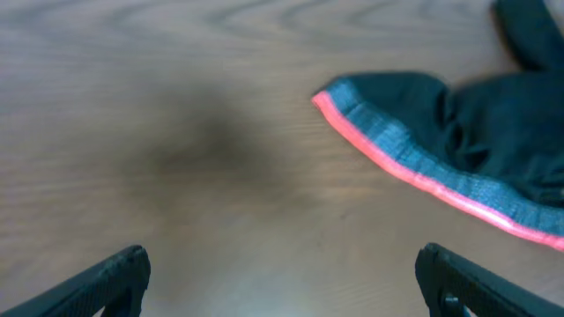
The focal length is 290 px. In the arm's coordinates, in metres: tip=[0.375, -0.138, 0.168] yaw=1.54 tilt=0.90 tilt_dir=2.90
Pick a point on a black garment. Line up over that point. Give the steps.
Black garment: pixel (488, 126)
Going straight down, the gripper lands at: (231, 275)
Error right in the picture ≈ 0.328 m
Error up in the picture ≈ 0.193 m
Picture right, in the arm's axes = (cos(yaw), sin(yaw)) = (cos(1.54), sin(1.54)) = (0.031, 1.000)
Picture up, in the arm's axes = (-sin(yaw), cos(yaw)) = (-1.000, 0.031)
Move = error right × picture right + error up × picture up = 0.328 × (0.031, 1.000) + 0.193 × (-1.000, 0.031) = (-0.183, 0.334) m
New position = tip + move = (0.375, -0.138) + (-0.183, 0.334) = (0.192, 0.196) m
Distance to move = √((-0.183)² + 0.334²) = 0.381 m
Lined up before moving (within 0.02 m)? 0.381 ≥ 0.02, so no
